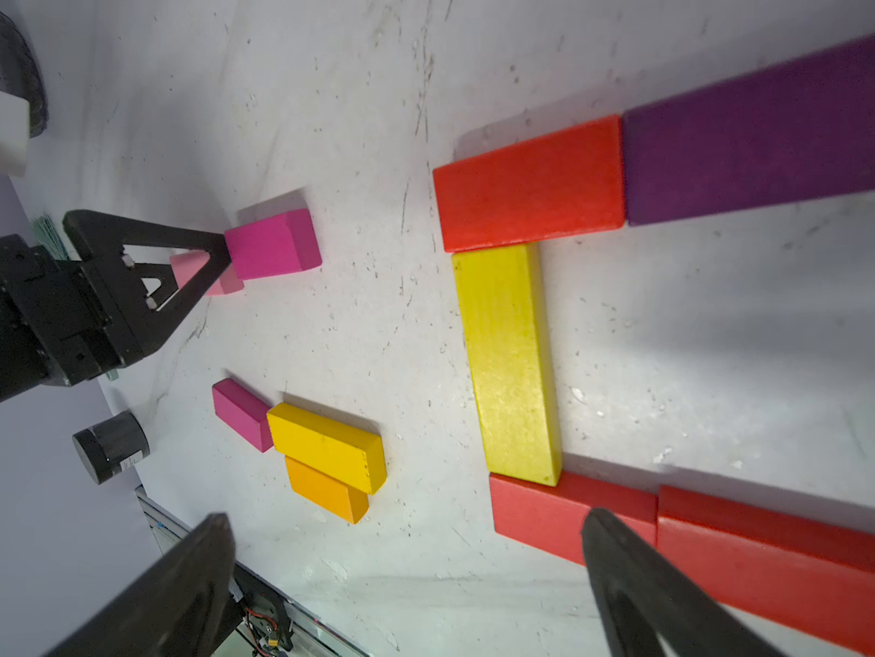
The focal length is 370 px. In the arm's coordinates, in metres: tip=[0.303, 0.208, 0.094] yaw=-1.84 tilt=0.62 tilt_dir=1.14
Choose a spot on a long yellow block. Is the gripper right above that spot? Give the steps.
Long yellow block: at (508, 363)
Spot straight below the gripper: (503, 405)
Gap right in the image ≈ 0.000 m
Gap up in the image ≈ 0.018 m
Image right, in the arm's axes = (cos(yaw), sin(yaw)) = (cos(-1.84), sin(-1.84)) = (-0.266, -0.964)
Image up, in the arm's axes = (-sin(yaw), cos(yaw)) = (0.964, -0.266)
Move = gap right × image right + gap up × image up = 0.000 × (-0.266, -0.964) + 0.018 × (0.964, -0.266) = (0.017, -0.005) m
Goal = tip + move = (0.303, 0.208) + (0.017, -0.005) = (0.320, 0.203) m
Length of the move = √(0.017² + (-0.005)²) = 0.018 m
Lined up (within 0.02 m)? 0.018 < 0.02, so yes
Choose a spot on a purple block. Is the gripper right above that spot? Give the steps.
Purple block: at (776, 124)
Spot straight below the gripper: (503, 405)
Gap right in the image ≈ 0.056 m
Gap up in the image ≈ 0.090 m
Image right, in the arm's axes = (cos(yaw), sin(yaw)) = (cos(-1.84), sin(-1.84)) = (-0.266, -0.964)
Image up, in the arm's axes = (-sin(yaw), cos(yaw)) = (0.964, -0.266)
Move = gap right × image right + gap up × image up = 0.056 × (-0.266, -0.964) + 0.090 × (0.964, -0.266) = (0.072, -0.078) m
Goal = tip + move = (0.303, 0.208) + (0.072, -0.078) = (0.375, 0.130) m
Length of the move = √(0.072² + (-0.078)²) = 0.106 m
Lined up (within 0.02 m)? 0.106 ≥ 0.02, so no
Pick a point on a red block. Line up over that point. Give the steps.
Red block: at (531, 182)
Spot straight below the gripper: (503, 405)
Gap right in the image ≈ 0.002 m
Gap up in the image ≈ 0.077 m
Image right, in the arm's axes = (cos(yaw), sin(yaw)) = (cos(-1.84), sin(-1.84)) = (-0.266, -0.964)
Image up, in the arm's axes = (-sin(yaw), cos(yaw)) = (0.964, -0.266)
Move = gap right × image right + gap up × image up = 0.002 × (-0.266, -0.964) + 0.077 × (0.964, -0.266) = (0.074, -0.022) m
Goal = tip + move = (0.303, 0.208) + (0.074, -0.022) = (0.377, 0.186) m
Length of the move = √(0.074² + (-0.022)²) = 0.077 m
Lined up to begin with (within 0.02 m)? 0.077 ≥ 0.02, so no
